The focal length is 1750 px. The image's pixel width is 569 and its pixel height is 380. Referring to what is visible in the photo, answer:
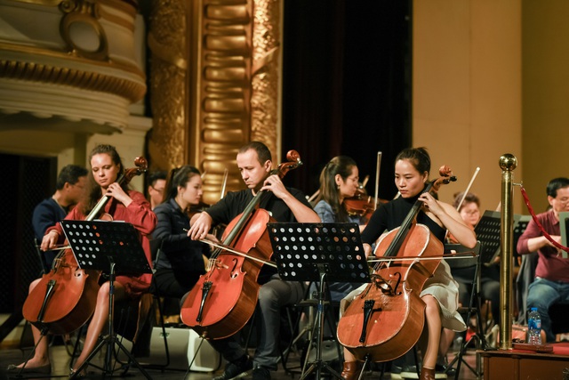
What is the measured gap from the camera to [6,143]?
14.5 meters

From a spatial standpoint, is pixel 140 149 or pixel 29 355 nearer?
pixel 29 355

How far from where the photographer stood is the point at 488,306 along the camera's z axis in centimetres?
1622

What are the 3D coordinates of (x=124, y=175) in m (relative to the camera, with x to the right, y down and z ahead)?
(-0.93, -0.08, 10.25)

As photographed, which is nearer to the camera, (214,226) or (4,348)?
(214,226)

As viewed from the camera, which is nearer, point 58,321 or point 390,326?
point 390,326

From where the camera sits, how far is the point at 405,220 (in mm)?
8745

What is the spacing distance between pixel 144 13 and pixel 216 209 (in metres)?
7.33

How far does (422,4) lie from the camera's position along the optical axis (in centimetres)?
2019

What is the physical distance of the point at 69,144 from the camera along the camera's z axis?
15.6 metres

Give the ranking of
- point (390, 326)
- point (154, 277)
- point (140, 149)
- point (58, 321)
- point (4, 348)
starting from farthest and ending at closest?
point (140, 149), point (4, 348), point (154, 277), point (58, 321), point (390, 326)

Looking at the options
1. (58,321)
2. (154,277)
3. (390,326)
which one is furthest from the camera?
(154,277)

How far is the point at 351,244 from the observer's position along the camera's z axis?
811cm

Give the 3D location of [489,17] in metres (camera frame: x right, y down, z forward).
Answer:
(2.53, -2.13, 21.58)

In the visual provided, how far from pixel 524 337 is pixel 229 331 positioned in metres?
2.59

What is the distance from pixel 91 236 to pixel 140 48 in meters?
7.64

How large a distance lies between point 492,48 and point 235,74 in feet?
18.1

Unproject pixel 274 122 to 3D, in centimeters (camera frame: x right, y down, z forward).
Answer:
(-10, -68, 1750)

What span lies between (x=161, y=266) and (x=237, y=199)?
6.45ft

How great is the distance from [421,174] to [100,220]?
1.79 meters

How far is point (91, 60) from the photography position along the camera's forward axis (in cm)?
1344

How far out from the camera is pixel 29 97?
1304cm

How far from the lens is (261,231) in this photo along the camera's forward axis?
902cm
